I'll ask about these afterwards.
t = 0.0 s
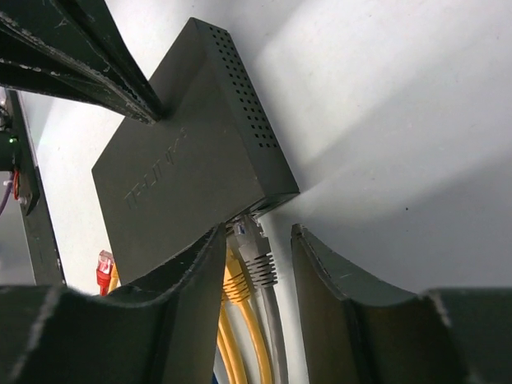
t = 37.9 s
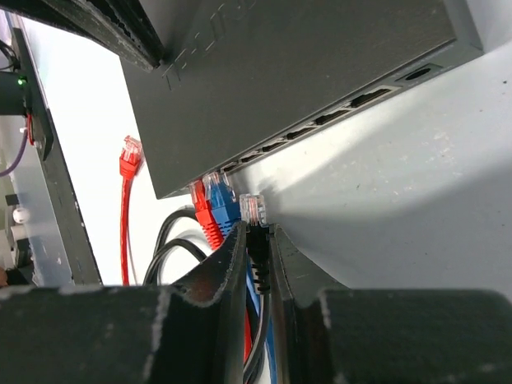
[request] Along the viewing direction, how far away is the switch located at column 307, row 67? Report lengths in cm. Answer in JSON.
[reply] {"value_cm": 10.1}
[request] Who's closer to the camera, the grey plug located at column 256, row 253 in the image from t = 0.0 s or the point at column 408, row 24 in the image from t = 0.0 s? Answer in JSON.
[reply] {"value": "point at column 408, row 24 in the image from t = 0.0 s"}
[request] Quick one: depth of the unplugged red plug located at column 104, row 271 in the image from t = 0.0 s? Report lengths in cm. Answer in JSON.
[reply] {"value_cm": 29.2}
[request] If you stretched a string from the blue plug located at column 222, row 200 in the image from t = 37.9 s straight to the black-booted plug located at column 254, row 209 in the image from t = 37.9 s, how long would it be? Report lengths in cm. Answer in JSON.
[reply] {"value_cm": 1.9}
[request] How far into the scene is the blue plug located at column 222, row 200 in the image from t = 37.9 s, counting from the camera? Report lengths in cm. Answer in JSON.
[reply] {"value_cm": 16.2}
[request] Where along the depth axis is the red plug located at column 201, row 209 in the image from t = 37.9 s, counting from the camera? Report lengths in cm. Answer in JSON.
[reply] {"value_cm": 17.1}
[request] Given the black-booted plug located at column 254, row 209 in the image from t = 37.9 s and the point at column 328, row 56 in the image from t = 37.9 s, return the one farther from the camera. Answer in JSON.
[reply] {"value": "black-booted plug located at column 254, row 209 in the image from t = 37.9 s"}
